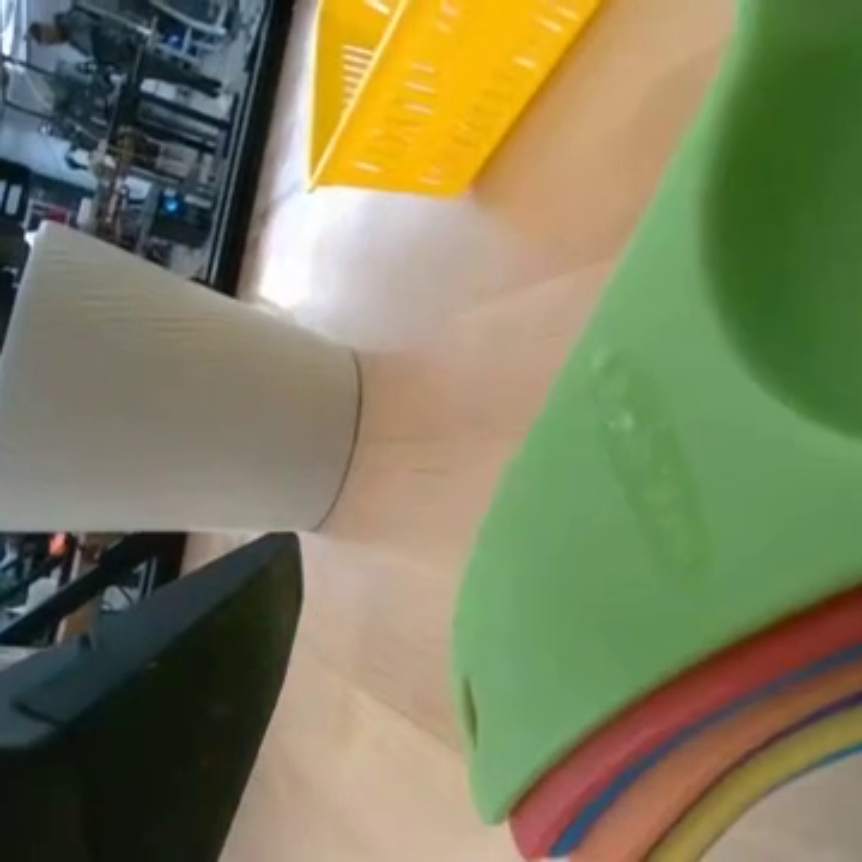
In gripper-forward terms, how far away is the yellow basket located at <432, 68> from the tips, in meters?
0.17 meters
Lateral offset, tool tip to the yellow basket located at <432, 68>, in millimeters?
left by 29 millimeters
